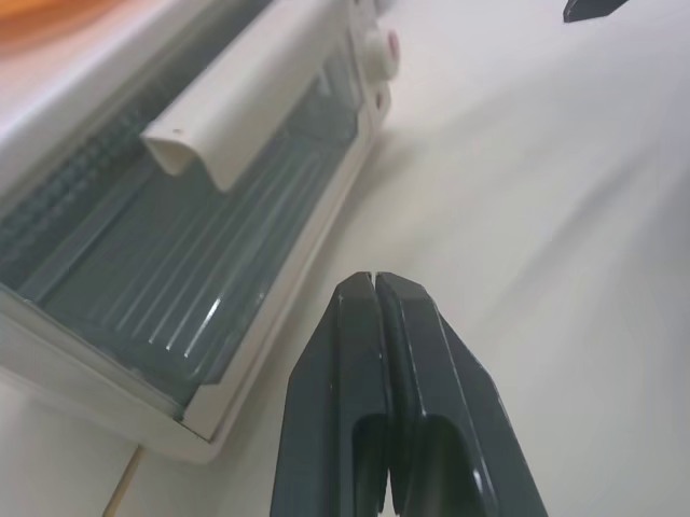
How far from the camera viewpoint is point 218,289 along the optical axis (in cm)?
26.0

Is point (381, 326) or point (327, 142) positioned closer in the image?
point (381, 326)

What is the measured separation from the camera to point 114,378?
0.543 ft

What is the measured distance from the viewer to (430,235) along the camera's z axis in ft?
0.987

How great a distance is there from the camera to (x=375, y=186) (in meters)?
0.349

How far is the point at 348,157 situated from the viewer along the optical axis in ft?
1.026

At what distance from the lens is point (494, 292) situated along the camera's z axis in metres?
0.259

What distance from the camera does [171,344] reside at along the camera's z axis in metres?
0.236

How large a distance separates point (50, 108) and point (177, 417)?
13.4cm

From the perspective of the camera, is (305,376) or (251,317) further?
(251,317)

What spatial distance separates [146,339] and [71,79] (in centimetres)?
14.3

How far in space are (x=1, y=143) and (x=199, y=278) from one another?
0.491ft

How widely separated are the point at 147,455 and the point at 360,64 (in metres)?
0.286

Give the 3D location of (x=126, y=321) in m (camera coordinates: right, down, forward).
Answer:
(-0.121, 0.034, 0.234)

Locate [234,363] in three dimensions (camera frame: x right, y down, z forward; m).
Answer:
(-0.059, 0.055, 0.226)

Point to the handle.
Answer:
[243,108]

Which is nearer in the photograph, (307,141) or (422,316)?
(422,316)

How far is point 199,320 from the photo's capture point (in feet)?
0.812
